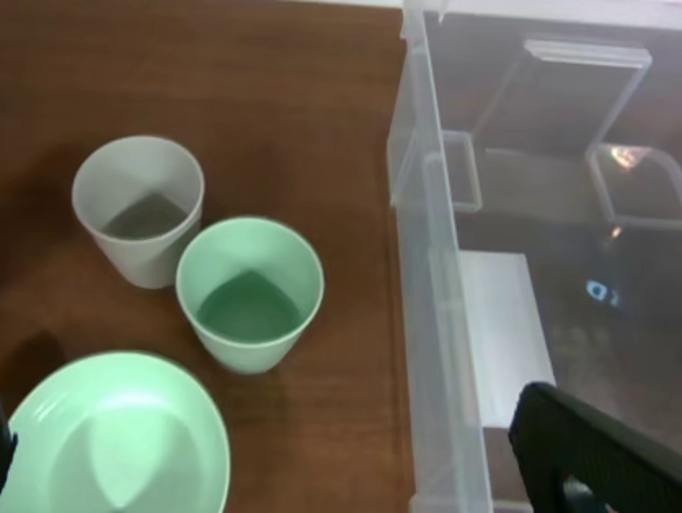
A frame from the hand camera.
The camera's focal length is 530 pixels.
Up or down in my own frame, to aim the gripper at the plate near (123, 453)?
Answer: down
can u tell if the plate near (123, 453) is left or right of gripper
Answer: left
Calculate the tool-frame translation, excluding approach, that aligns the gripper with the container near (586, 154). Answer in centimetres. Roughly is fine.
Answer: 27 cm right, 7 cm down
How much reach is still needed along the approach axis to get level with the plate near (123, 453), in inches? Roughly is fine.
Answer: around 6 in
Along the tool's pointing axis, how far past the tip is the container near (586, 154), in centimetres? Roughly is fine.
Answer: around 35 cm
